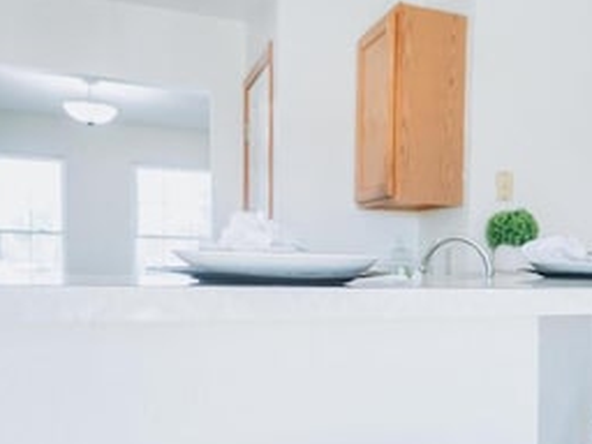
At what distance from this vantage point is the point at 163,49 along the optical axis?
12.6 feet

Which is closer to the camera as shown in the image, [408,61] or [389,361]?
[389,361]

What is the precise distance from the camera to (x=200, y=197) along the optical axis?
24.8ft

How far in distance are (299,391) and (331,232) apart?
6.89ft

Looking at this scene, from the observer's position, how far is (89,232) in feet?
23.5

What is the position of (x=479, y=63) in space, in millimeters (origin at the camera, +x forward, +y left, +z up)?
(2622, -767, 642)

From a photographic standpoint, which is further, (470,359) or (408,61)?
(408,61)

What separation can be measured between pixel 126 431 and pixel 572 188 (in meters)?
2.34

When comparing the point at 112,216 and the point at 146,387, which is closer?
the point at 146,387

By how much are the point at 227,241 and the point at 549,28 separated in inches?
89.2

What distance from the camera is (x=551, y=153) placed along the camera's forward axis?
269 centimetres

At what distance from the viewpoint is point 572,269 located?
1.31m

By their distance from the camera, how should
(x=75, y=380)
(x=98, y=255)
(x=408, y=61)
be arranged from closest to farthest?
(x=75, y=380)
(x=408, y=61)
(x=98, y=255)

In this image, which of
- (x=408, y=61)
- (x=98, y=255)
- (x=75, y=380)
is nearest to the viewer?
(x=75, y=380)

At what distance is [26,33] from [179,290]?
323 centimetres

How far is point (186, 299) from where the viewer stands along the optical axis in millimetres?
803

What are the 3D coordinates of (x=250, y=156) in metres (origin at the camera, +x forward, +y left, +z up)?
(3.79, 0.22, 0.35)

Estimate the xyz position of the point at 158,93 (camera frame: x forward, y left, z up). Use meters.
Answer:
(5.86, 1.07, 1.03)

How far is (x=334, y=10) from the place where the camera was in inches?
121

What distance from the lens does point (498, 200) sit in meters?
2.63

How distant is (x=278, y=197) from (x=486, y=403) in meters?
2.07

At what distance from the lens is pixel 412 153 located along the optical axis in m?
2.63

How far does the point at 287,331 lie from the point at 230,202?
3.09m
